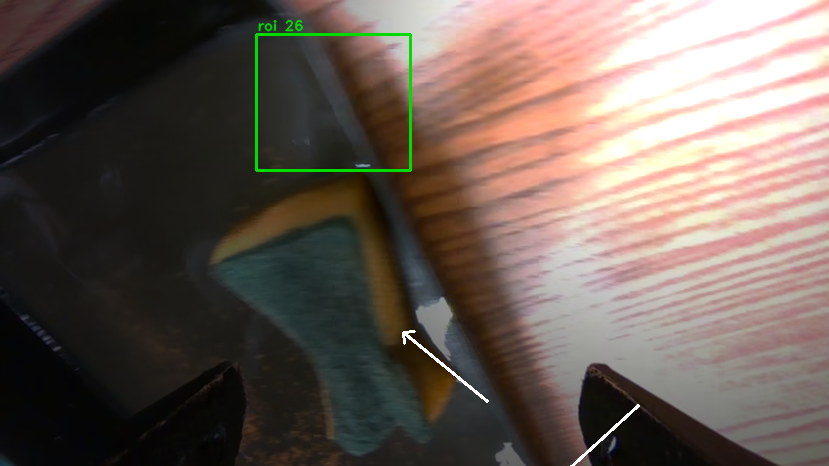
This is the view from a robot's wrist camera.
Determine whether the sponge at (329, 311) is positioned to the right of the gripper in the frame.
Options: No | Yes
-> No
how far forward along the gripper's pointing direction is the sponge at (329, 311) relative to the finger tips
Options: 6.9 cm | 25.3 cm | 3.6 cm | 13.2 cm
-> 3.6 cm
